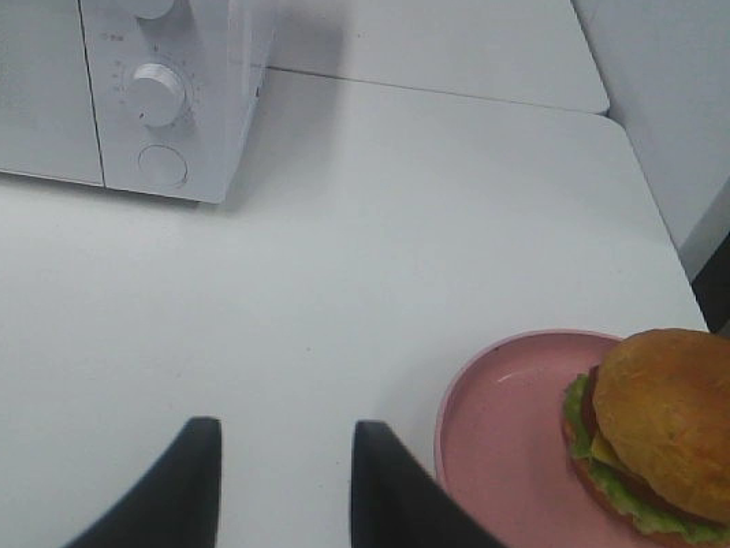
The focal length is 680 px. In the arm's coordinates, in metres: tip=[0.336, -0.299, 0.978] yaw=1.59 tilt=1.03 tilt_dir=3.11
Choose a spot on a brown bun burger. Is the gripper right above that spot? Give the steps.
Brown bun burger: pixel (655, 439)
Spot straight below the gripper: below the picture
Error right in the picture ≈ 0.190 m
Error up in the picture ≈ 0.094 m
Picture right, in the arm's axes = (cos(yaw), sin(yaw)) = (cos(1.59), sin(1.59)) = (-0.019, 1.000)
Picture up, in the arm's axes = (-sin(yaw), cos(yaw)) = (-1.000, -0.019)
Move = error right × picture right + error up × picture up = 0.190 × (-0.019, 1.000) + 0.094 × (-1.000, -0.019) = (-0.098, 0.188) m
New position = tip + move = (0.336, -0.299) + (-0.098, 0.188) = (0.238, -0.111) m
Length of the move = √((-0.098)² + 0.188²) = 0.212 m
Lined up (within 0.02 m)? 0.212 ≥ 0.02, so no
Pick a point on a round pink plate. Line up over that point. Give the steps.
Round pink plate: pixel (511, 465)
Spot straight below the gripper: below the picture
Error right in the picture ≈ 0.150 m
Error up in the picture ≈ 0.111 m
Picture right, in the arm's axes = (cos(yaw), sin(yaw)) = (cos(1.59), sin(1.59)) = (-0.019, 1.000)
Picture up, in the arm's axes = (-sin(yaw), cos(yaw)) = (-1.000, -0.019)
Move = error right × picture right + error up × picture up = 0.150 × (-0.019, 1.000) + 0.111 × (-1.000, -0.019) = (-0.114, 0.148) m
New position = tip + move = (0.336, -0.299) + (-0.114, 0.148) = (0.222, -0.151) m
Length of the move = √((-0.114)² + 0.148²) = 0.187 m
Already lined up (within 0.02 m)? 0.187 ≥ 0.02, so no
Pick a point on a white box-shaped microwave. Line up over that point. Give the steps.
White box-shaped microwave: pixel (62, 75)
Spot straight below the gripper: below the picture
Error right in the picture ≈ -0.131 m
Error up in the picture ≈ 0.339 m
Picture right, in the arm's axes = (cos(yaw), sin(yaw)) = (cos(1.59), sin(1.59)) = (-0.019, 1.000)
Picture up, in the arm's axes = (-sin(yaw), cos(yaw)) = (-1.000, -0.019)
Move = error right × picture right + error up × picture up = -0.131 × (-0.019, 1.000) + 0.339 × (-1.000, -0.019) = (-0.337, -0.137) m
New position = tip + move = (0.336, -0.299) + (-0.337, -0.137) = (-0.001, -0.436) m
Length of the move = √((-0.337)² + (-0.137)²) = 0.364 m
Already lined up (within 0.02 m)? 0.364 ≥ 0.02, so no
